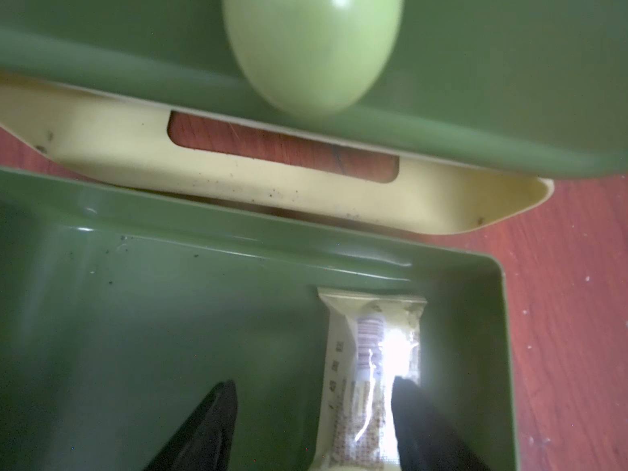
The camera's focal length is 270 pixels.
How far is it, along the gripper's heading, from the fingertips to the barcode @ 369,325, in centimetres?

roughly 2.9 centimetres

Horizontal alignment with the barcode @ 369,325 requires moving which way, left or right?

right

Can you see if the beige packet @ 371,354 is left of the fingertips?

no

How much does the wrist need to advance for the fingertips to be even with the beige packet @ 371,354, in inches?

roughly 0.8 inches

